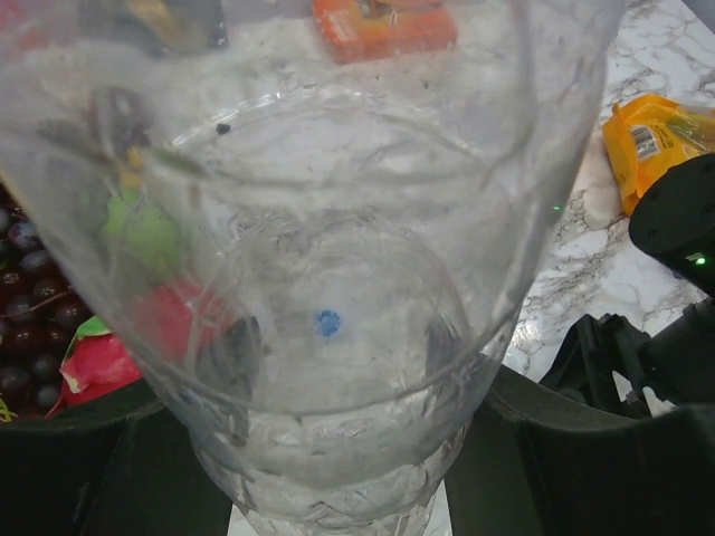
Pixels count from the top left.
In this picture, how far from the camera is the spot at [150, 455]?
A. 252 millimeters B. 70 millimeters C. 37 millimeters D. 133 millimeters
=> B
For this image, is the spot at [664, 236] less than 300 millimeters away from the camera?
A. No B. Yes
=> B
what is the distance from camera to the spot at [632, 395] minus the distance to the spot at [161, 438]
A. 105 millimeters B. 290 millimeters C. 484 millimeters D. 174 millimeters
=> D
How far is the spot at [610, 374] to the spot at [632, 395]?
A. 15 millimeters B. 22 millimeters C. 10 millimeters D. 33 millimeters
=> D
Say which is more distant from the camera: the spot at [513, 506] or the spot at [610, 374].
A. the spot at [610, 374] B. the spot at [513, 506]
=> A
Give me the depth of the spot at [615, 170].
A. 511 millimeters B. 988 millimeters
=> A
